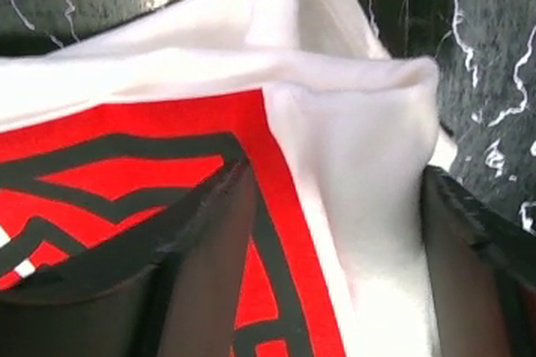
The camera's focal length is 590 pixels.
forward distance from the gripper tips along the gripper's pointing direction to the cloth at pixel 51,152 ... 1.6 cm.
the cloth at pixel 51,152 left-right relation to gripper ... Left.
